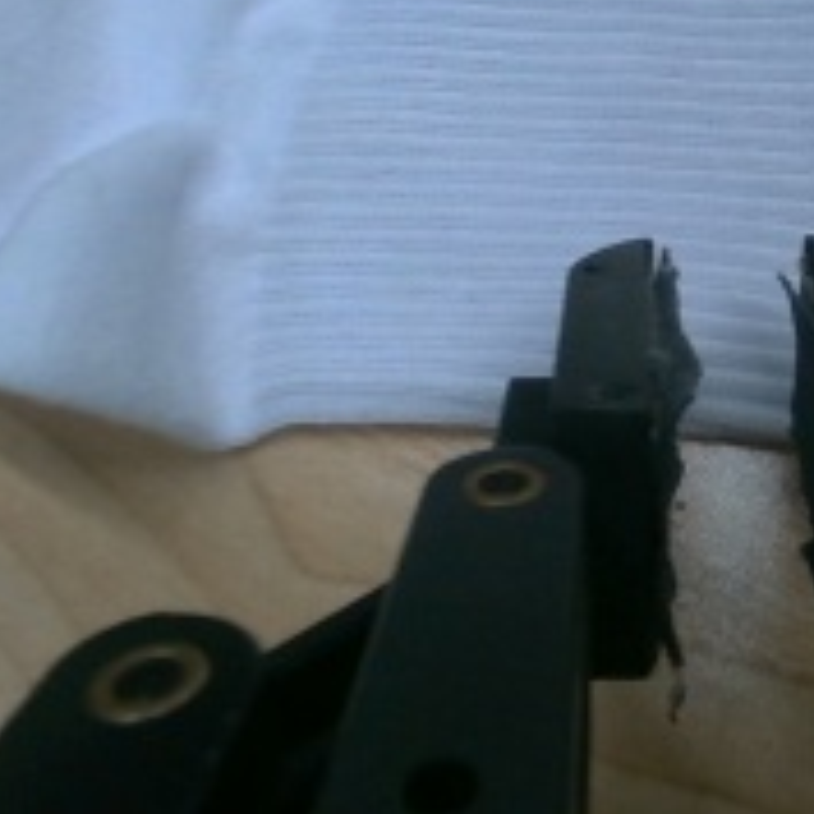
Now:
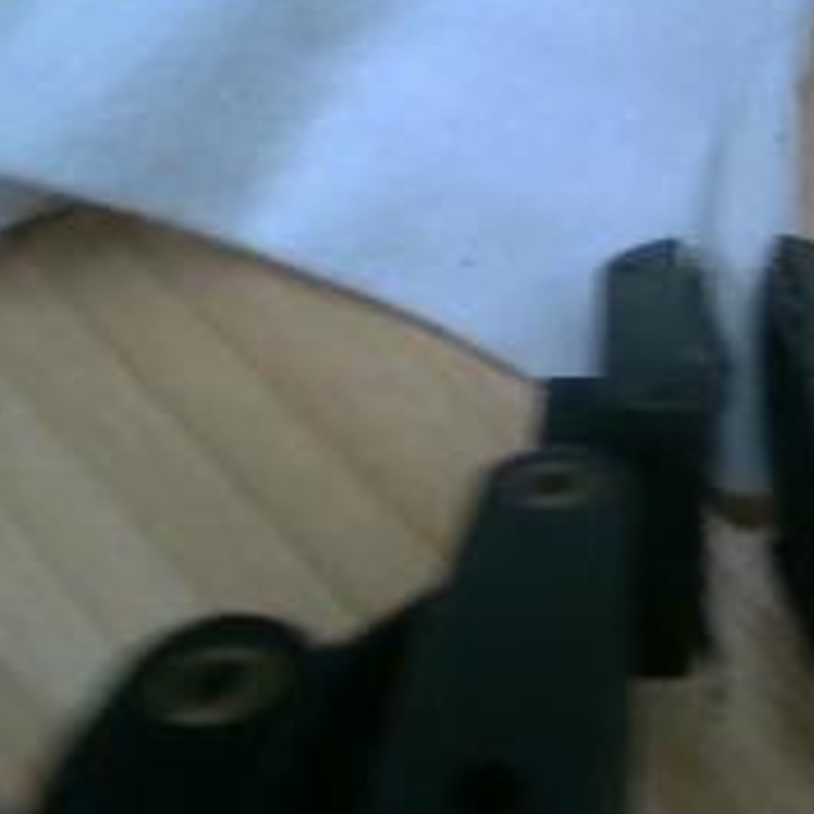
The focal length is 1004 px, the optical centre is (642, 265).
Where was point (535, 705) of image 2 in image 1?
on the gripper
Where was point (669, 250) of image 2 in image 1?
moved
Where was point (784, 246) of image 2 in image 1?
on the gripper
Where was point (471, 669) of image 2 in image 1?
on the gripper
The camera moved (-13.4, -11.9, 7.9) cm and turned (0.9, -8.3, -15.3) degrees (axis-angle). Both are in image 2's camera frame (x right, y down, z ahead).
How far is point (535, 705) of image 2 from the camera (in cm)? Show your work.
In image 1: it moves with the camera, so can't triangulate
Depth: about 5.1 cm
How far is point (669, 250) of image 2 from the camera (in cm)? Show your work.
In image 1: it moved, so can't triangulate
Depth: about 9.5 cm
